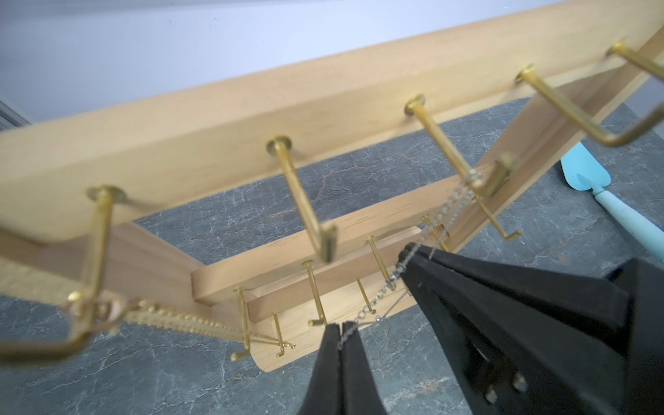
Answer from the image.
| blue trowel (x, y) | (589, 175) |
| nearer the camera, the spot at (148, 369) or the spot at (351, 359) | The spot at (351, 359) |
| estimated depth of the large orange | Not in this picture |
